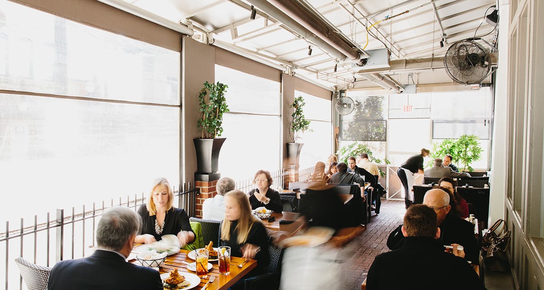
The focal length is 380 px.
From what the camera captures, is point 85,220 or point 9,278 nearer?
point 9,278

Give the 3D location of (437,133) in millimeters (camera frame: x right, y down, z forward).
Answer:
(4738, -324, 10781)

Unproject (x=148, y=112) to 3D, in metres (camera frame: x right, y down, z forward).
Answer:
(-1.50, -0.40, 4.57)

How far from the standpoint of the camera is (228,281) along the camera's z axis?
8.36 feet

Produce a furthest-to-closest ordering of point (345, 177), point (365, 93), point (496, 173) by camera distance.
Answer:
point (365, 93) → point (345, 177) → point (496, 173)

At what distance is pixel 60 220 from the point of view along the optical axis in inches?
136

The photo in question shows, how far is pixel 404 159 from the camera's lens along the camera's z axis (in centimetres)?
1122

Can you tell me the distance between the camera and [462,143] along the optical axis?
978 centimetres

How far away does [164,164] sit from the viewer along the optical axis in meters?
4.84

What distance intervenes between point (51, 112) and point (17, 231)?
108 centimetres

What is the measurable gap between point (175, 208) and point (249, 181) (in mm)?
3092

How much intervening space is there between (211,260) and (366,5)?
4.26 m

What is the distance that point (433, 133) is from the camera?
427 inches

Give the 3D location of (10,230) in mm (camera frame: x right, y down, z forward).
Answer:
(-2202, 717, 3172)

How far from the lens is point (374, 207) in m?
9.61

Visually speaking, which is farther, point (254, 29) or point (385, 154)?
point (385, 154)

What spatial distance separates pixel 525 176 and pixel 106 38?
3901 mm

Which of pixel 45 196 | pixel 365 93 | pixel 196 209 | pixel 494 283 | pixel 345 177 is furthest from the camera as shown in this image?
pixel 365 93

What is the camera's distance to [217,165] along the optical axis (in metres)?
5.40

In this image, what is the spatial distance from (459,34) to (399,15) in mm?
3261

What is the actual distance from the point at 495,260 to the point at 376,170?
20.0 feet

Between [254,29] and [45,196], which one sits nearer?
[45,196]

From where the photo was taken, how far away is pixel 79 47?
12.1 ft
